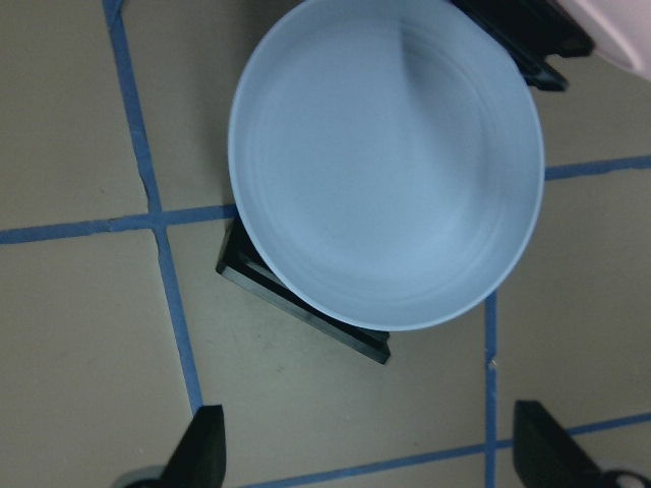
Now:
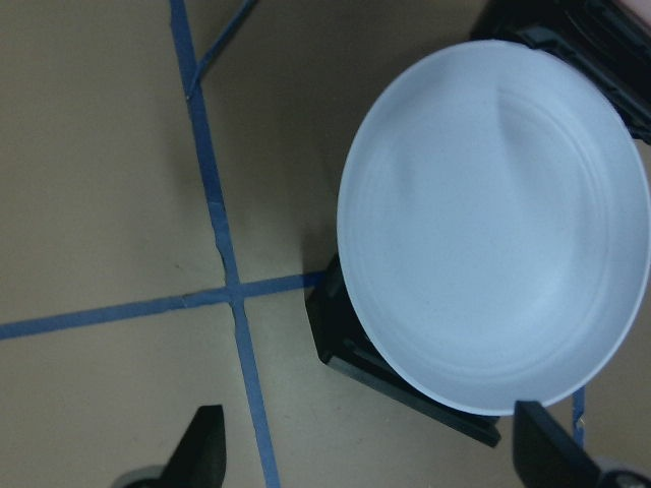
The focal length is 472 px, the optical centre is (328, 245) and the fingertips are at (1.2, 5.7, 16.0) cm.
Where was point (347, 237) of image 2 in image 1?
[242, 159]
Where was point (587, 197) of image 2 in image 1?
[487, 140]
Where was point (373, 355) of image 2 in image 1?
[270, 273]
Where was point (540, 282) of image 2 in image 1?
[440, 217]
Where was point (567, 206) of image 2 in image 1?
[468, 148]
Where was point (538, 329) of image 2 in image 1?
[436, 260]
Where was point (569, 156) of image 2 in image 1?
[471, 100]
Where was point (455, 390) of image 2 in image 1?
[348, 309]
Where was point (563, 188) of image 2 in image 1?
[464, 131]
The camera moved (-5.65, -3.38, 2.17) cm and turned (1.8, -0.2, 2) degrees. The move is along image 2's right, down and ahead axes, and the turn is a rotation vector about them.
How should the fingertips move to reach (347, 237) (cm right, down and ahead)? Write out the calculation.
In image 1: (242, 159)
Lens distortion: small
With the camera's turn undone = (242, 159) rotated by (-1.8, 0.2, -2) degrees = (241, 177)
Disparity in x = 241 - 347 = -106 px
Pixels from centre = 241 - 328 = -87 px
Depth = (focal length * move right - pixels from centre * move ahead) / disparity = (472 * (-5.65) - (-87) * 2.17) / (-106) = (-2666.8 - (-188.79)) / (-106) = -2478.01 / (-106) = 23.4 cm
Right of the camera = (x - centre x) * depth / focal length = (347 - 328) * 23.4 / 472 = 0.9 cm
Down from the camera = (y - centre y) * depth / focal length = (237 - 245) * 23.4 / 472 = -0.4 cm
Offset = (right, down, depth) - fingertips = (0.9, -0.4, 23.4) - (1.2, 5.7, 16.0) = (-0.3, -6.1, 7.4) cm
Between the fingers? no
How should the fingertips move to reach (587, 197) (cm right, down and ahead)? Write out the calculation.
In image 1: (487, 140)
Lens distortion: small
With the camera's turn undone = (487, 140) rotated by (-1.8, 0.2, -2) degrees = (484, 150)
Disparity in x = 484 - 587 = -103 px
Pixels from centre = 484 - 328 = 156 px
Depth = (focal length * move right - pixels from centre * move ahead) / disparity = (472 * (-5.65) - 156 * 2.17) / (-103) = (-2666.8 - 338.52) / (-103) = -3005.32 / (-103) = 29.2 cm
Right of the camera = (x - centre x) * depth / focal length = (587 - 328) * 29.2 / 472 = 16.0 cm
Down from the camera = (y - centre y) * depth / focal length = (197 - 245) * 29.2 / 472 = -3.0 cm
Offset = (right, down, depth) - fingertips = (16.0, -3.0, 29.2) - (1.2, 5.7, 16.0) = (14.8, -8.7, 13.2) cm
Between the fingers? no
